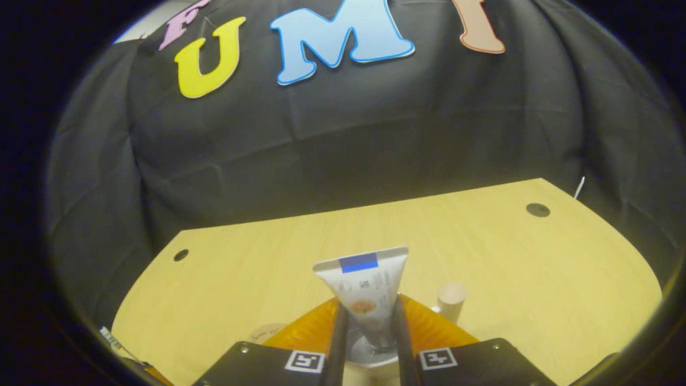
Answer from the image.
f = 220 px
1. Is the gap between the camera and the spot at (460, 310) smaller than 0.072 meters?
no
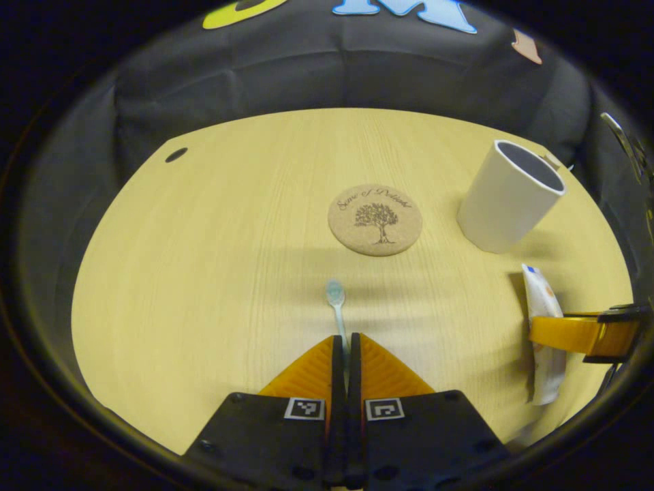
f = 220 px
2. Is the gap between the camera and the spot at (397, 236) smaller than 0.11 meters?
no
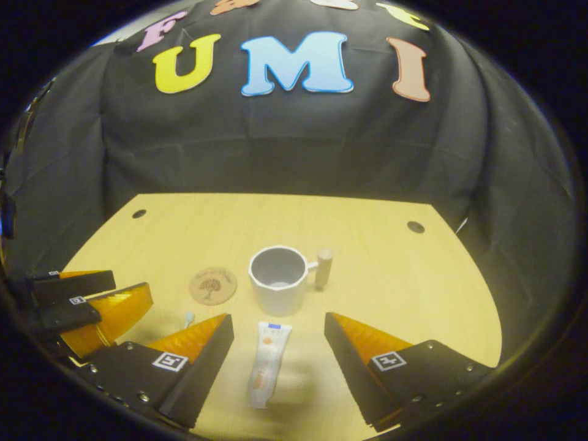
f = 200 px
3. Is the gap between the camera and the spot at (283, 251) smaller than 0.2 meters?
no
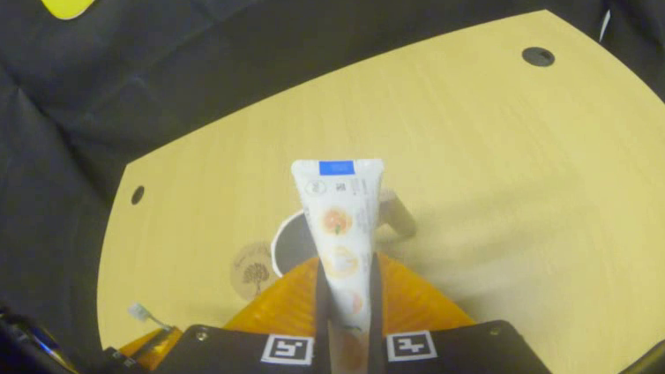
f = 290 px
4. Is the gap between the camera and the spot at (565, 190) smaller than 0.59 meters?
yes
